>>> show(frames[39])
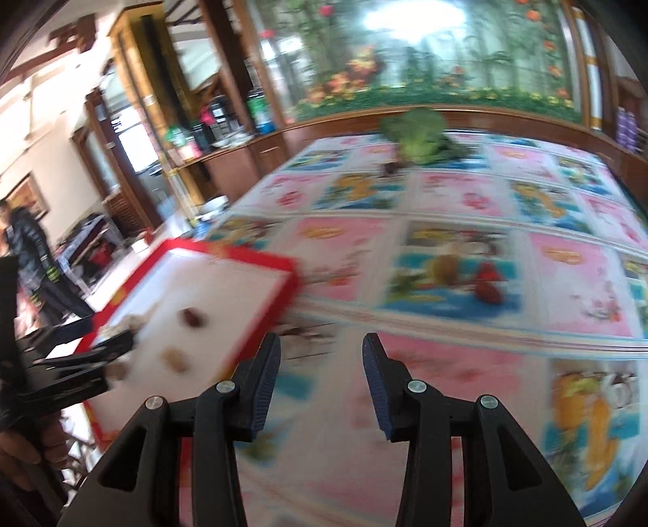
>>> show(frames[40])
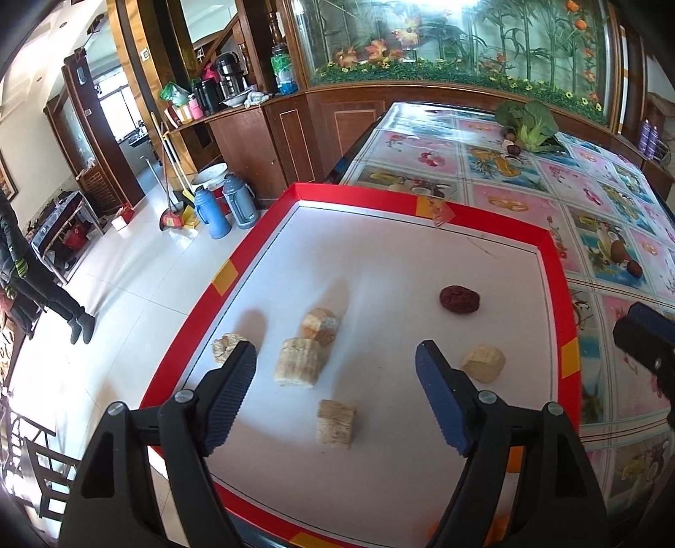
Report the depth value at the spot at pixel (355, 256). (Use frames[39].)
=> Looks like 24.4 centimetres.
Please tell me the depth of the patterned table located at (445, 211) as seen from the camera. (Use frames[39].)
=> Around 25.8 centimetres.
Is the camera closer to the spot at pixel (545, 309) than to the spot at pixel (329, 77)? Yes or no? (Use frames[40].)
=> Yes
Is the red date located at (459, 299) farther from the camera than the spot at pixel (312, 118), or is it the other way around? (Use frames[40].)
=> The spot at pixel (312, 118), by depth.
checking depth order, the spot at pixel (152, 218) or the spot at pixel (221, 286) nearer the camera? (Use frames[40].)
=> That's the spot at pixel (221, 286).
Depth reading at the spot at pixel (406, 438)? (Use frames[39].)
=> About 6.3 centimetres from the camera.
